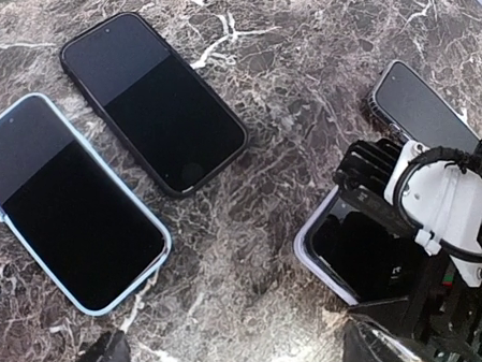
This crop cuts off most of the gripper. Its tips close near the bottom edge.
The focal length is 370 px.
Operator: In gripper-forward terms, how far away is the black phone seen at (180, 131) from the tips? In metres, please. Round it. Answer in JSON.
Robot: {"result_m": 0.18}
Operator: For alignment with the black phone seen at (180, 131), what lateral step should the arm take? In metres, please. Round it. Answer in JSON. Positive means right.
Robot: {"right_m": -0.04}
